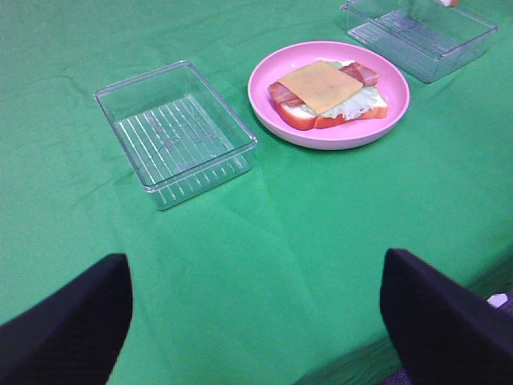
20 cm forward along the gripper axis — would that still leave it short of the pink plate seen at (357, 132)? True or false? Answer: true
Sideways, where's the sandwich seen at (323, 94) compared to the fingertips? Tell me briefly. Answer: Maybe 9.4 cm right.
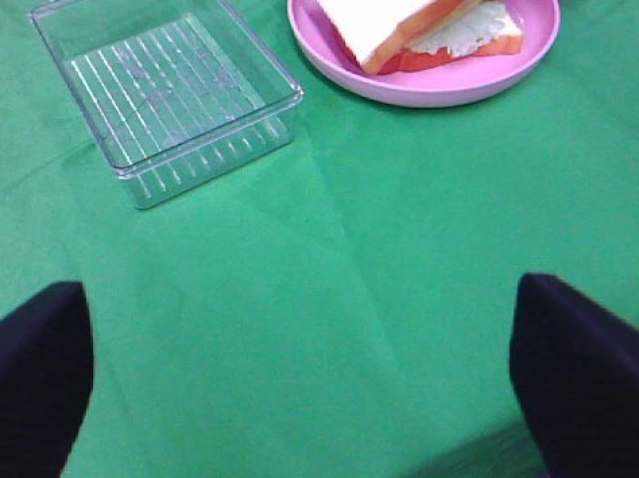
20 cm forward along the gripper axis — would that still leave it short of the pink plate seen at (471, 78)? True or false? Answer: true
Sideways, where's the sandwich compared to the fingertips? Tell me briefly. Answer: Maybe 8.5 cm right.
